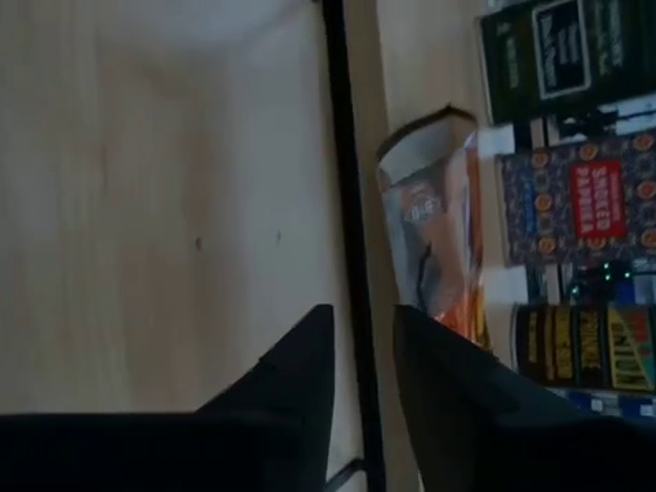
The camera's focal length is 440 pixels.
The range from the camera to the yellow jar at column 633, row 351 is 0.218 meters.
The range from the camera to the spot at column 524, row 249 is 0.241 meters.
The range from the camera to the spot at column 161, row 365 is 0.224 meters.
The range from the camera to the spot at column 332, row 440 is 0.344 meters.
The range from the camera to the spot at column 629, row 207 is 0.211 meters.
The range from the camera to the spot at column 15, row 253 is 0.173 meters.
